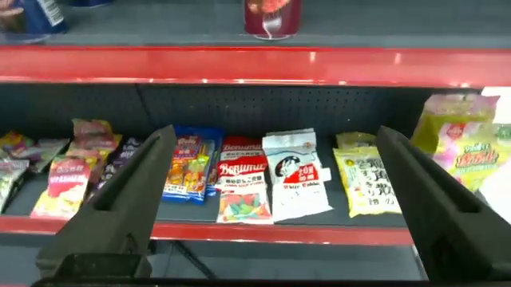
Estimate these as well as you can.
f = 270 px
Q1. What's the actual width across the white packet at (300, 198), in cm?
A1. Approx. 12.0 cm.

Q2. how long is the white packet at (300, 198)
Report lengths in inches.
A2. Approx. 8.1 in.

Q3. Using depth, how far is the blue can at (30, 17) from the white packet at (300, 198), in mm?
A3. Approx. 538 mm.

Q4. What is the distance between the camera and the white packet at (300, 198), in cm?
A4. Approx. 60.3 cm.

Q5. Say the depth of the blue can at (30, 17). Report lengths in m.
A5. Approx. 0.286 m.

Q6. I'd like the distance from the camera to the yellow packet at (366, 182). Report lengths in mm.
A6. Approx. 631 mm.

